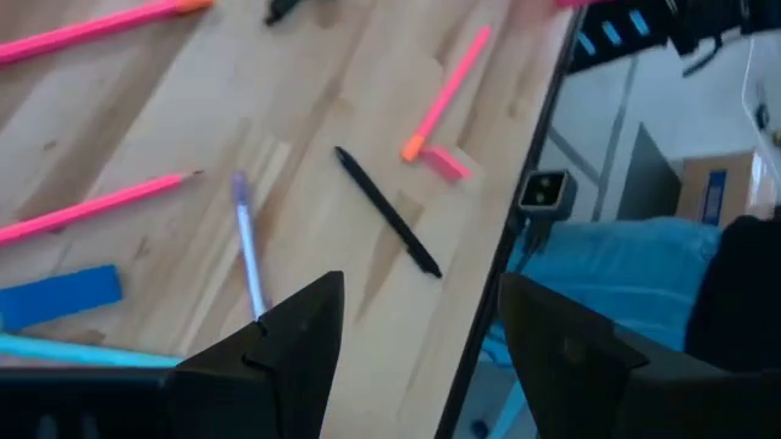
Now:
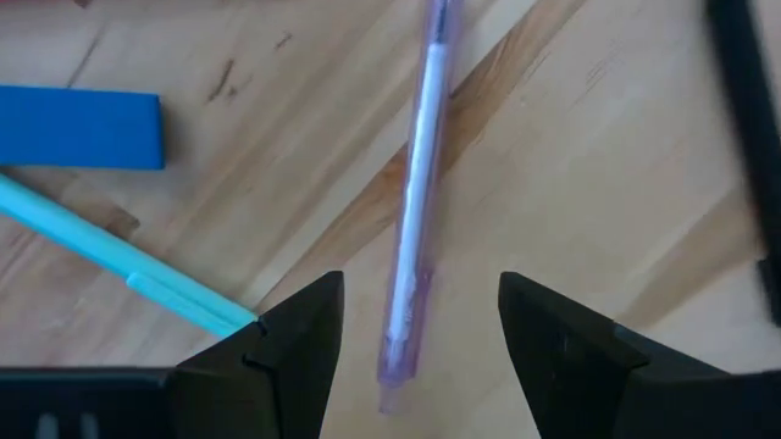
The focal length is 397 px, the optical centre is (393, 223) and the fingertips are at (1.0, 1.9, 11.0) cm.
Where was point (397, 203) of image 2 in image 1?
[243, 277]
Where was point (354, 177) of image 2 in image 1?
[219, 272]
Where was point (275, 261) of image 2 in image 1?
[189, 331]
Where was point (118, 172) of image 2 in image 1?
[91, 310]
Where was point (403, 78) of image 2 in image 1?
[230, 223]
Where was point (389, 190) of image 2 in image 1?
[238, 273]
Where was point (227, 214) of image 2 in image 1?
[157, 313]
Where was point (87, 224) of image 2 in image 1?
[74, 345]
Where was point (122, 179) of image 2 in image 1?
[91, 315]
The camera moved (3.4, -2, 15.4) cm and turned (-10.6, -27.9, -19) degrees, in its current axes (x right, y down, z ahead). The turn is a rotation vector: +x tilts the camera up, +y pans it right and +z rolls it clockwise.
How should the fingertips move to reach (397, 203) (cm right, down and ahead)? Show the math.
Same point in image 1: (243, 277)
Lens distortion: small
Without the rotation = (243, 277) rotated by (10.6, 27.9, 19) degrees = (444, 185)
Disparity in x = 444 - 397 = 47 px
Pixels from centre = 444 - 393 = 51 px
Depth = (focal length × move right - pixels from centre × move ahead) / disparity = (397 × 3.4 - 51 × 15.4) / 47 = (1349.8 - 785.4) / 47 = 564.4 / 47 = 12.0 cm
Right of the camera = (x - centre x) × depth / focal length = (397 - 393) × 12.0 / 397 = 0.1 cm
Down from the camera = (y - centre y) × depth / focal length = (203 - 223) × 12.0 / 397 = -0.6 cm
From the fingertips = (right, down, depth) - fingertips = (0.1, -0.6, 12.0) - (1.0, 1.9, 11.0) = (-0.9, -2.5, 1.0) cm
Is that point where the fingertips would close? no
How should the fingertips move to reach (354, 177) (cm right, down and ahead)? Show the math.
Same point in image 1: (219, 272)
Lens distortion: small
Without the rotation = (219, 272) rotated by (10.6, 27.9, 19) degrees = (425, 173)
Disparity in x = 425 - 354 = 71 px
Pixels from centre = 425 - 393 = 32 px
Depth = (focal length × move right - pixels from centre × move ahead) / disparity = (397 × 3.4 - 32 × 15.4) / 71 = (1349.8 - 492.8) / 71 = 857 / 71 = 12.1 cm
Right of the camera = (x - centre x) × depth / focal length = (354 - 393) × 12.1 / 397 = -1.2 cm
Down from the camera = (y - centre y) × depth / focal length = (177 - 223) × 12.1 / 397 = -1.4 cm
From the fingertips = (right, down, depth) - fingertips = (-1.2, -1.4, 12.1) - (1.0, 1.9, 11.0) = (-2.2, -3.3, 1.1) cm
Is that point where the fingertips would close? no
